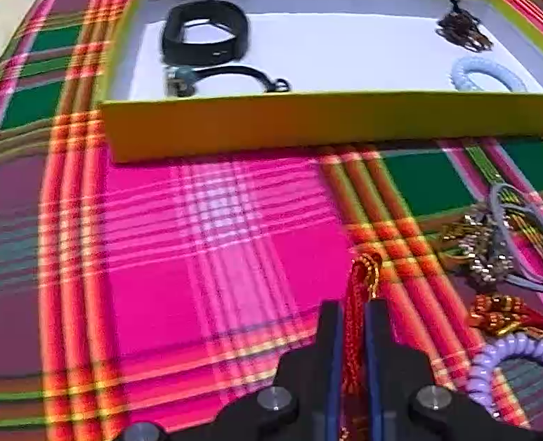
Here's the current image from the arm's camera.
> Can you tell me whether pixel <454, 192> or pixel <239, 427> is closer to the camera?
Pixel <239, 427> is the nearer one.
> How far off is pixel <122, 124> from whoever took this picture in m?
Somewhere near 0.174 metres.
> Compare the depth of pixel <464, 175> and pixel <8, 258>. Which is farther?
Pixel <464, 175> is farther.
